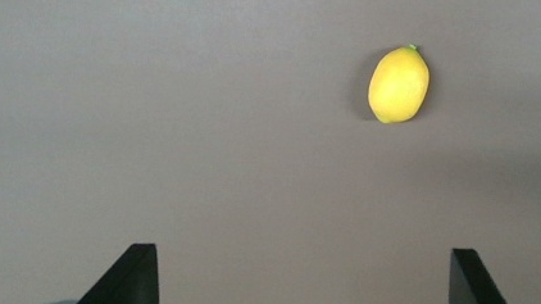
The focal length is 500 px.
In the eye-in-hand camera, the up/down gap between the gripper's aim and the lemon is 2.9 centimeters up.
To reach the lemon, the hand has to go right.
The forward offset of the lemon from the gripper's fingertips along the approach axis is 38.0 centimeters.
